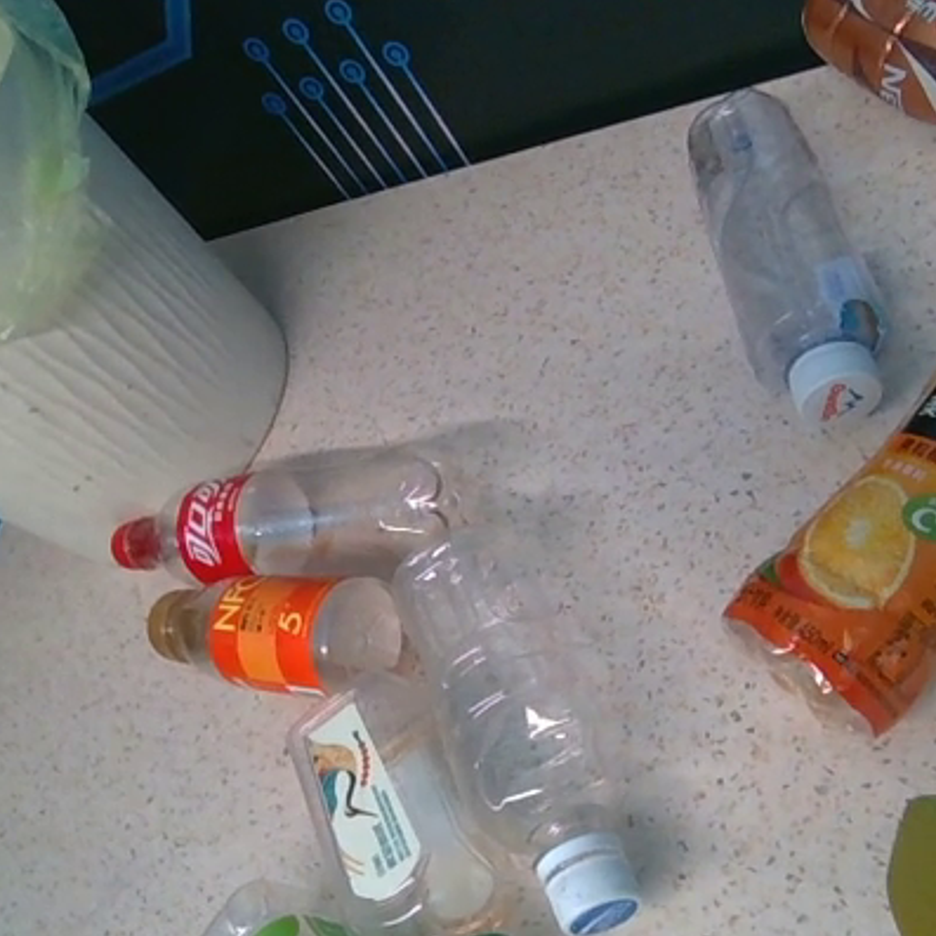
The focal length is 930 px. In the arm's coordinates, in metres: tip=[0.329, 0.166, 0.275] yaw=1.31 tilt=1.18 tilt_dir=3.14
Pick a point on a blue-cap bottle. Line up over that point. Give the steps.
Blue-cap bottle: pixel (519, 729)
Going straight down, the gripper lands: below the image
Error right in the image: about -0.089 m
Error up in the image: about 0.108 m
Image right, in the arm's axes = (cos(yaw), sin(yaw)) = (cos(1.31), sin(1.31)) = (0.258, 0.966)
Image up, in the arm's axes = (-sin(yaw), cos(yaw)) = (-0.966, 0.258)
Move = error right * image right + error up * image up = -0.089 * (0.258, 0.966) + 0.108 * (-0.966, 0.258) = (-0.127, -0.058) m
Target = tip + move = (0.329, 0.166) + (-0.127, -0.058) = (0.202, 0.108) m
Length of the move = sqrt((-0.127)^2 + (-0.058)^2) = 0.140 m
Already lined up (within 0.02 m)? 0.140 >= 0.02, so no
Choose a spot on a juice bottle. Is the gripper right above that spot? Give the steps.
Juice bottle: pixel (911, 541)
Going straight down, the gripper lands: below the image
Error right in the image: about 0.053 m
Error up in the image: about 0.133 m
Image right, in the arm's axes = (cos(yaw), sin(yaw)) = (cos(1.31), sin(1.31)) = (0.258, 0.966)
Image up, in the arm's axes = (-sin(yaw), cos(yaw)) = (-0.966, 0.258)
Move = error right * image right + error up * image up = 0.053 * (0.258, 0.966) + 0.133 * (-0.966, 0.258) = (-0.115, 0.086) m
Target = tip + move = (0.329, 0.166) + (-0.115, 0.086) = (0.214, 0.252) m
Length of the move = sqrt((-0.115)^2 + 0.086^2) = 0.144 m
Lined up (within 0.02 m)? 0.144 >= 0.02, so no
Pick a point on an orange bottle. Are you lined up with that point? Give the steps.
Orange bottle: pixel (277, 628)
Going straight down, the gripper lands: below the image
Error right in the image: about -0.200 m
Error up in the image: about 0.179 m
Image right, in the arm's axes = (cos(yaw), sin(yaw)) = (cos(1.31), sin(1.31)) = (0.258, 0.966)
Image up, in the arm's axes = (-sin(yaw), cos(yaw)) = (-0.966, 0.258)
Move = error right * image right + error up * image up = -0.200 * (0.258, 0.966) + 0.179 * (-0.966, 0.258) = (-0.225, -0.147) m
Target = tip + move = (0.329, 0.166) + (-0.225, -0.147) = (0.104, 0.019) m
Length of the move = sqrt((-0.225)^2 + (-0.147)^2) = 0.269 m
Lined up (within 0.02 m)? 0.269 >= 0.02, so no
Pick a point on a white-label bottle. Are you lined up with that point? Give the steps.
White-label bottle: pixel (378, 814)
Going straight down, the gripper lands: below the image
Error right in the image: about -0.146 m
Error up in the image: about 0.085 m
Image right, in the arm's axes = (cos(yaw), sin(yaw)) = (cos(1.31), sin(1.31)) = (0.258, 0.966)
Image up, in the arm's axes = (-sin(yaw), cos(yaw)) = (-0.966, 0.258)
Move = error right * image right + error up * image up = -0.146 * (0.258, 0.966) + 0.085 * (-0.966, 0.258) = (-0.120, -0.119) m
Target = tip + move = (0.329, 0.166) + (-0.120, -0.119) = (0.209, 0.047) m
Length of the move = sqrt((-0.120)^2 + (-0.119)^2) = 0.169 m
Lined up (within 0.02 m)? 0.169 >= 0.02, so no
